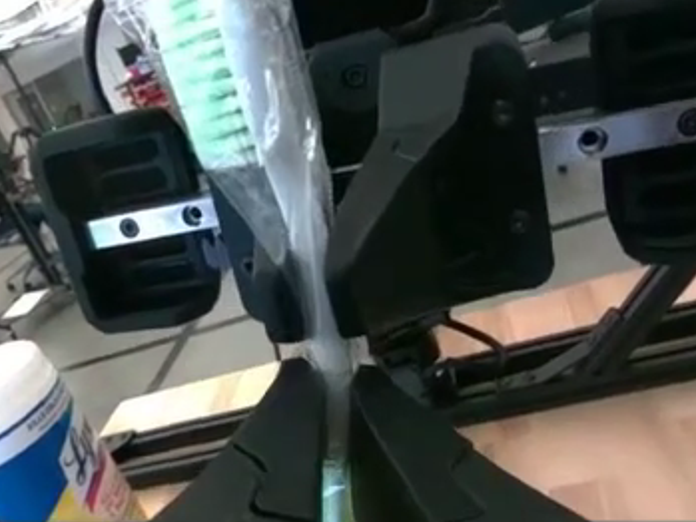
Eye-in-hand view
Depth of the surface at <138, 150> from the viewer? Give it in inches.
7.0 in
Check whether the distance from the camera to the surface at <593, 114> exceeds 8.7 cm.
Yep
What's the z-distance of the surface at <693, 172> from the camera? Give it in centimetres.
16.8 cm
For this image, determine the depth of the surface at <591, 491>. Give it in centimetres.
43.5 cm
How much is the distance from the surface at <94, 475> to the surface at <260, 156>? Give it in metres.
0.448 m
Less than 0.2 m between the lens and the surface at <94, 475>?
Nope
